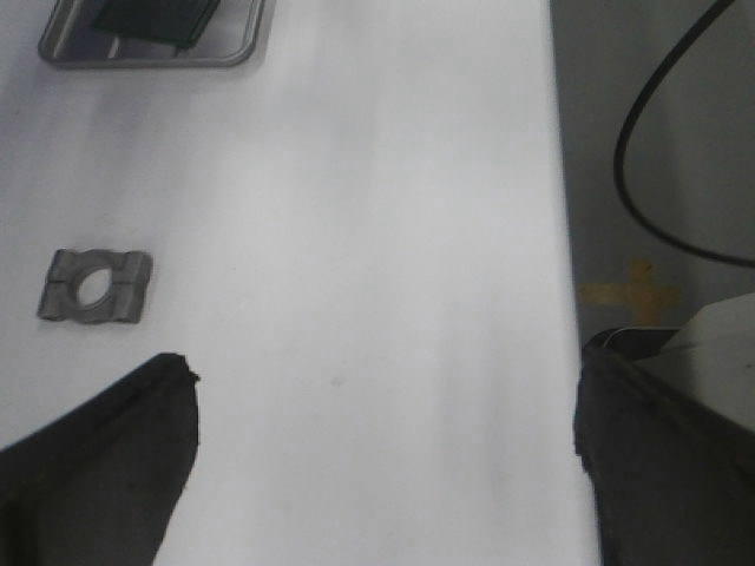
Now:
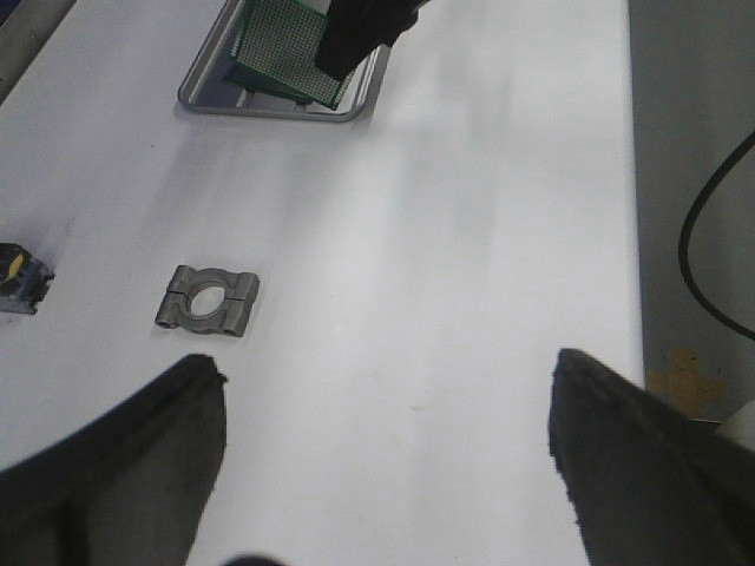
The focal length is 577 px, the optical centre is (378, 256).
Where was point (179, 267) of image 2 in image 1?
[58, 252]
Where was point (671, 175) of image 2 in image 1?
[618, 83]
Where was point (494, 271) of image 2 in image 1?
[409, 221]
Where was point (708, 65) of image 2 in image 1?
out of view
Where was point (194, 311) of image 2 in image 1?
[81, 300]
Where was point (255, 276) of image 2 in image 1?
[144, 254]
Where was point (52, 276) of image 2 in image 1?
out of view
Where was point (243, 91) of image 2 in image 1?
[115, 39]
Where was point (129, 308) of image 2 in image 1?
[6, 306]
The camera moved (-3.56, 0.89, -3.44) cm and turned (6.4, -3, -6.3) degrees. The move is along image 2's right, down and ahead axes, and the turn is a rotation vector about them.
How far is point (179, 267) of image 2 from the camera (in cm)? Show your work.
In image 1: (58, 252)
Lens distortion: small
Corrected for the turn = (58, 252) rotated by (-6.4, 3, 6.3) degrees = (95, 283)
Disparity in x = 95 - 179 = -84 px
Pixels from centre = 95 - 378 = -283 px
Depth = (focal length × move right - pixels from centre × move ahead) / disparity = (577 × (-3.56) - (-283) × (-3.44)) / (-84) = (-2054.12 - 973.52) / (-84) = -3027.64 / (-84) = 36.0 cm
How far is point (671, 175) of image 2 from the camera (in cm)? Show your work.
In image 1: (618, 83)
Lens distortion: small
Corrected for the turn = (618, 83) rotated by (-6.4, 3, 6.3) degrees = (662, 177)
Disparity in x = 662 - 671 = -9 px, too small to triangulate
Depth by eye ≈ 127.6 cm
